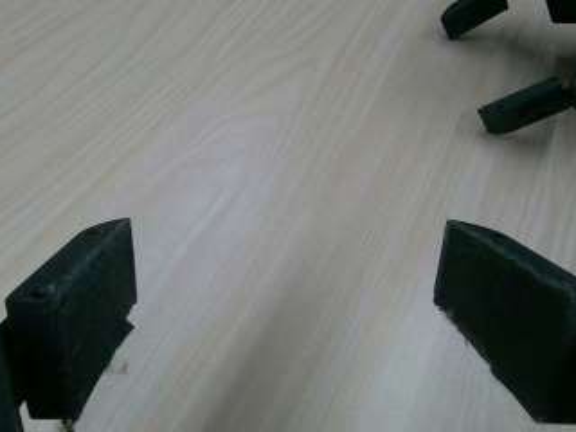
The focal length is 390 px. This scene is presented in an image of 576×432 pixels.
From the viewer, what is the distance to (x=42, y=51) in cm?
24.6

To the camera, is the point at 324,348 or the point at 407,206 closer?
the point at 324,348

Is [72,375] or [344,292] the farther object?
[344,292]

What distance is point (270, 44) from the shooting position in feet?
0.923

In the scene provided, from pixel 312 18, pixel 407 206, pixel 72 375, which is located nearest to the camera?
pixel 72 375

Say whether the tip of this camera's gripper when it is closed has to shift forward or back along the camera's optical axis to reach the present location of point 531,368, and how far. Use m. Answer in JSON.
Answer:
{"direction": "back", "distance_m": 0.040}

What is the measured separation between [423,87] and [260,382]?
0.730ft

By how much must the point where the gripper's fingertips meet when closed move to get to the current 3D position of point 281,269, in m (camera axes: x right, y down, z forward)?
(-0.002, 0.018, 0.077)

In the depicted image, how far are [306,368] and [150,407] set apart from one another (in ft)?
0.218

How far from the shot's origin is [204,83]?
0.251m

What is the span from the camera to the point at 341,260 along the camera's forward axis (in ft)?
0.654

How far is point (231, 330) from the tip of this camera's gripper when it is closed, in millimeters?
77

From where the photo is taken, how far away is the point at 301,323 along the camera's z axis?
179mm

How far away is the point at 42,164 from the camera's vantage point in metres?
0.201

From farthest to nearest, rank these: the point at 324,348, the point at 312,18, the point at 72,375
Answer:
the point at 312,18, the point at 324,348, the point at 72,375

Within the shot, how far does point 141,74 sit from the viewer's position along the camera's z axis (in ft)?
0.810

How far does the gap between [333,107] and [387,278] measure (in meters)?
0.118

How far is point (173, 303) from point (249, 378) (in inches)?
1.86

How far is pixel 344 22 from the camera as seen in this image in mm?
308

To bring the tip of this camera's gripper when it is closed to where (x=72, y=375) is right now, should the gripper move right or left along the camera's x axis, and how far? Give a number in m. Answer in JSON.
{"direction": "left", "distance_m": 0.036}

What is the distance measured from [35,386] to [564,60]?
0.384 meters

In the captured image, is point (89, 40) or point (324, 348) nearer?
point (324, 348)

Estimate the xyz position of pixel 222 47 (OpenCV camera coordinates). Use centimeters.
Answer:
(-4.6, -11.9, 27.2)

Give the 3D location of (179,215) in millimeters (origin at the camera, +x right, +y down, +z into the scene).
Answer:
(-56, 0, 198)

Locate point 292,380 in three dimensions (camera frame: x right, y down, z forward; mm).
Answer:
(2, 70, 166)

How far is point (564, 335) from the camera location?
68 millimetres

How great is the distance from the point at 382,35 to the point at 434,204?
154 mm
